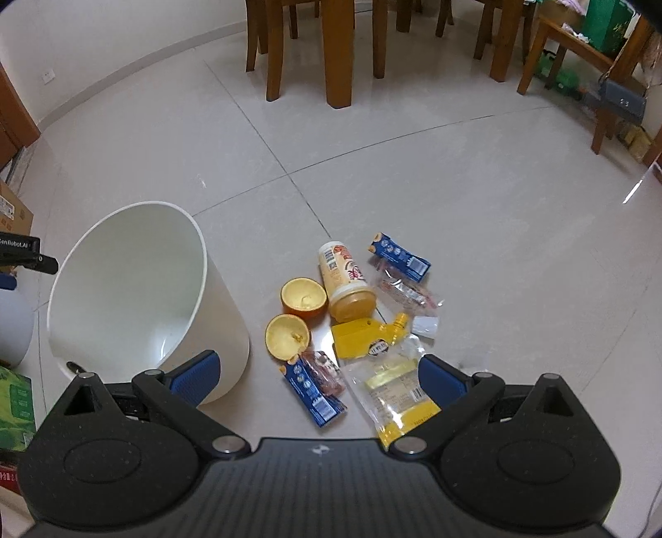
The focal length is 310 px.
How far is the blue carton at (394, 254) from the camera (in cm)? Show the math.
Actual size ≈ 11.6 cm
Opposite edges: (373, 241), (425, 274)
Size in pixels = √((425 − 373)² + (274 − 241)²) = 62 px
Depth = focal length × actual size ÷ size in pixels = 310 × 11.6 ÷ 62 = 58.0 cm
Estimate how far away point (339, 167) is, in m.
0.718
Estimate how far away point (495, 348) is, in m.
0.500
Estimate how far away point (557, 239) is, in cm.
60.2
